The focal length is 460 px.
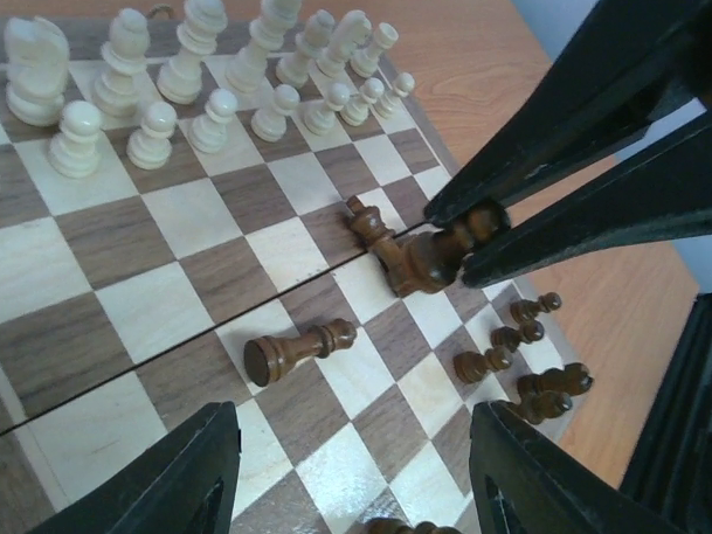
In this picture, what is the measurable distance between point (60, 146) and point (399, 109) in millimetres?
200

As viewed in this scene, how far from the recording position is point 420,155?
0.286 metres

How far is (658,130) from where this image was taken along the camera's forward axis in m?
0.562

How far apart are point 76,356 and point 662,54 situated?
6.51 inches

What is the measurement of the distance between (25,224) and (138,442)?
7.9 cm

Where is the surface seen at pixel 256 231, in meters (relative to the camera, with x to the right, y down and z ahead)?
(-0.042, -0.015, 0.195)

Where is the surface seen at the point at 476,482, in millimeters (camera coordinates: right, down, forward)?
(25, 44, 93)

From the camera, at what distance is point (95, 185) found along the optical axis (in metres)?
0.164

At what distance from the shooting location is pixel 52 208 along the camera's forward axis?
0.153m

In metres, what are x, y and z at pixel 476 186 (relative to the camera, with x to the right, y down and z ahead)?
(0.026, -0.018, 0.100)

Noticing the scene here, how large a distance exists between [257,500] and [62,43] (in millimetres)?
160

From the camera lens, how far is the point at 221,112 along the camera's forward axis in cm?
18.1

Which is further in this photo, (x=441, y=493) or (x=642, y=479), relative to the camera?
(x=642, y=479)

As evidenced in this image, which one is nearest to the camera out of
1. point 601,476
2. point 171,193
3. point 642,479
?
point 171,193

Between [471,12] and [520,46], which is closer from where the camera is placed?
[471,12]

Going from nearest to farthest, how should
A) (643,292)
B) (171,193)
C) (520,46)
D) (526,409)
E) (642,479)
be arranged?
(171,193)
(526,409)
(642,479)
(643,292)
(520,46)

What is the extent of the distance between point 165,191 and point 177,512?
0.458ft

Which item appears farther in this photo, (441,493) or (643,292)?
(643,292)

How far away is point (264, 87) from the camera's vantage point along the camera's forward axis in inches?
9.22

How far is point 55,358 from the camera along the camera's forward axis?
0.136m

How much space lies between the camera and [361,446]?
0.183 meters

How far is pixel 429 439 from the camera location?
20.4 cm

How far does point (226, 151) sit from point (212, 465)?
155 mm
